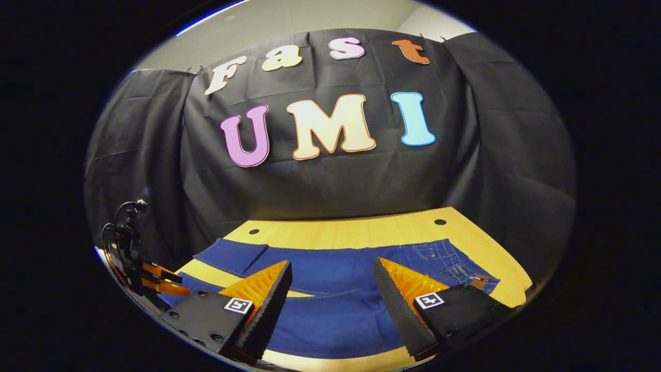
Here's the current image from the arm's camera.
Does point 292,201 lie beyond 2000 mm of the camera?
no
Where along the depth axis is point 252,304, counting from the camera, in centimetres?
approximately 7 cm
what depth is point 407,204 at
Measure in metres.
approximately 0.75 m
